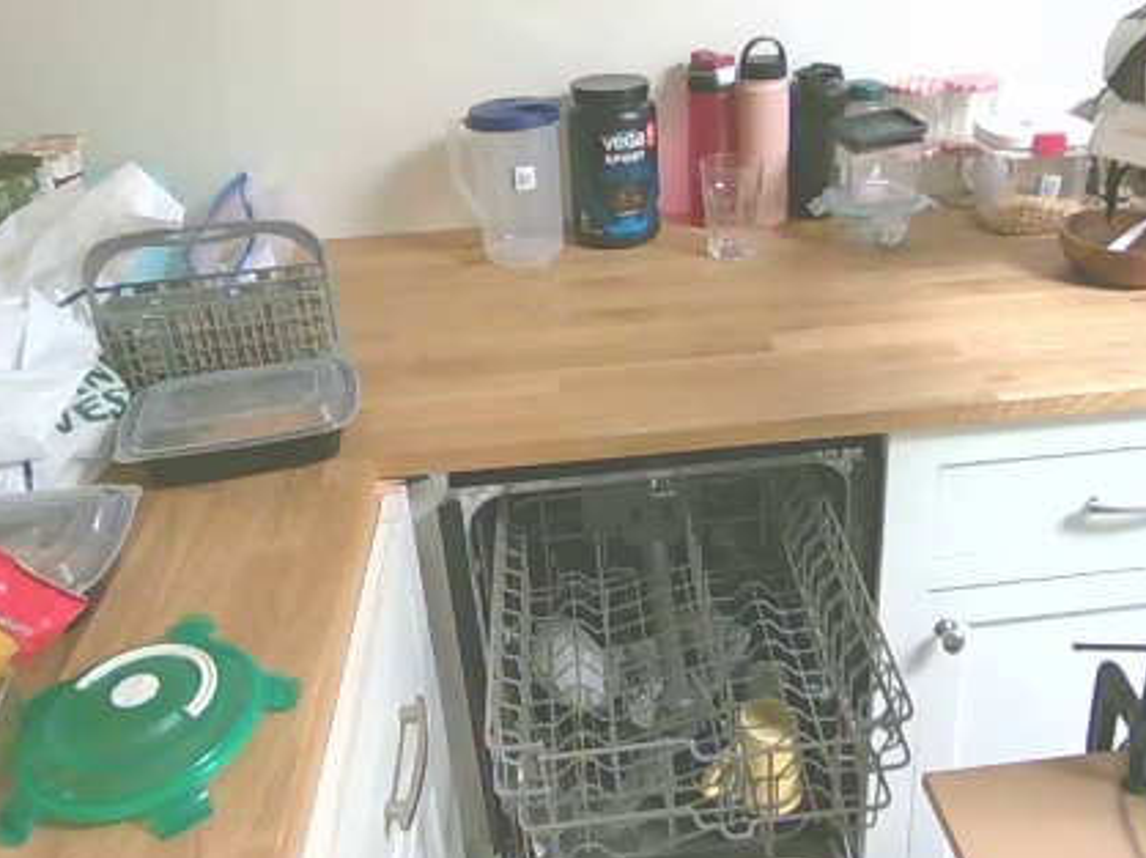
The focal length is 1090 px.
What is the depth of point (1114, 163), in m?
1.34
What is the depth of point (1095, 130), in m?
1.32
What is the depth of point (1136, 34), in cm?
111.0
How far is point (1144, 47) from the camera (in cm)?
108.9
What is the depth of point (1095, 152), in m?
1.34
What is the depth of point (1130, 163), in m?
1.32
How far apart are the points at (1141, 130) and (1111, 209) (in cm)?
11.8
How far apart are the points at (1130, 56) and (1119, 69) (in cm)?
2.4
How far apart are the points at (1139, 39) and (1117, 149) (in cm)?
24.9
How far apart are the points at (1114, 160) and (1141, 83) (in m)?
0.22
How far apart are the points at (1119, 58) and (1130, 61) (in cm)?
2.1
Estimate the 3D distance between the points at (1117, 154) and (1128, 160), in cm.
1.4
